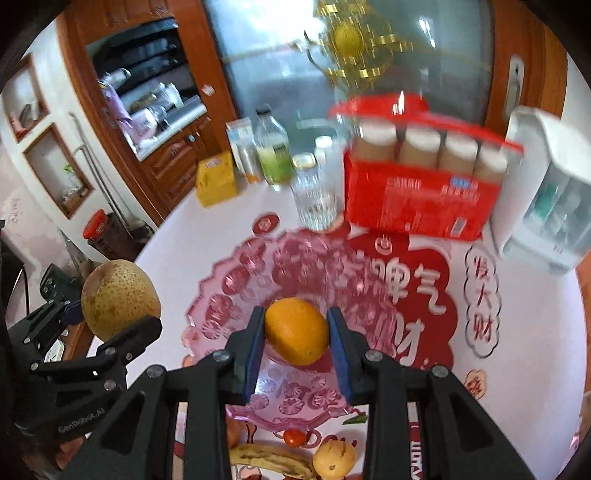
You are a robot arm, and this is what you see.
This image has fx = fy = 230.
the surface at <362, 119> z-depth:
272 millimetres
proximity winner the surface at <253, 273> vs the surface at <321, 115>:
the surface at <253, 273>
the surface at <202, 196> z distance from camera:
514 millimetres
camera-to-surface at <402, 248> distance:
379 millimetres
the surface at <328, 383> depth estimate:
272 millimetres
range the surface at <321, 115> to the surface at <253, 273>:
389 millimetres
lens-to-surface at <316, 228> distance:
436 millimetres
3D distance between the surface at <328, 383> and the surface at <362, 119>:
373 millimetres
